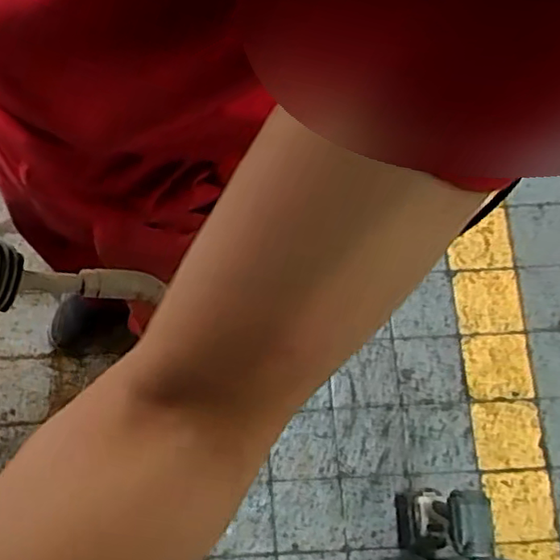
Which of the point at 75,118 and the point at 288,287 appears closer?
the point at 288,287

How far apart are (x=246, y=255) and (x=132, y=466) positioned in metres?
0.101

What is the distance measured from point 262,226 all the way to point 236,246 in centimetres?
1.3

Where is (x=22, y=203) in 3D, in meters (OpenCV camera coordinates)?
(-0.378, -0.113, 0.856)

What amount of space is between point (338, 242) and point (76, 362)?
129.6 centimetres

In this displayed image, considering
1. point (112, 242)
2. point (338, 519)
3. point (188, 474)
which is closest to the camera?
point (188, 474)

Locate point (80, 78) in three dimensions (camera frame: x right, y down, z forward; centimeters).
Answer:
(-11.1, -11.0, 33.5)

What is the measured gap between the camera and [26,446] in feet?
0.866

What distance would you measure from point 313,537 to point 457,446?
41.0cm

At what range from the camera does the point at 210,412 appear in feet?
0.785

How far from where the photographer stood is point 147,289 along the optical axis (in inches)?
20.69

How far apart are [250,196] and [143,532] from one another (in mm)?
136

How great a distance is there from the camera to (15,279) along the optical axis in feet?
1.431

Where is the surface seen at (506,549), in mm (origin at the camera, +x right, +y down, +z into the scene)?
(526, 654, 1571)

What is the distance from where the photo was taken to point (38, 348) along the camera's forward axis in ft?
4.534

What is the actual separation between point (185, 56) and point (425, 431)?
140.4 centimetres

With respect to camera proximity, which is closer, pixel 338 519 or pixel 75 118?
pixel 75 118

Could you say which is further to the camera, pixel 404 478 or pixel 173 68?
pixel 404 478

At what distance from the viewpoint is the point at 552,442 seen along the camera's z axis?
161.8 cm

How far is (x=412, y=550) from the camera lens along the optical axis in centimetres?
138.9

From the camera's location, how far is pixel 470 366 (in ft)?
5.443

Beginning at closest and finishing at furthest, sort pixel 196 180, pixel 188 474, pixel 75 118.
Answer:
pixel 188 474
pixel 75 118
pixel 196 180

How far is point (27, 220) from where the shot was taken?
0.910 metres
